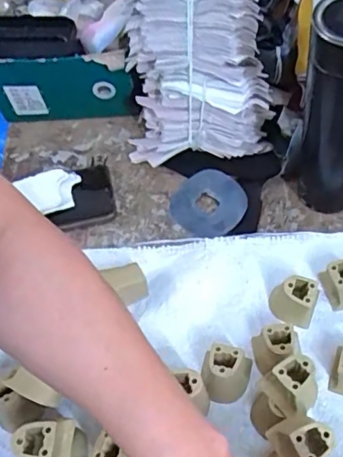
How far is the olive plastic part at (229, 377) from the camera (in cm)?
45.0
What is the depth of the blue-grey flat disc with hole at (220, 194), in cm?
56.9
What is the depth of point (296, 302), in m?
0.472
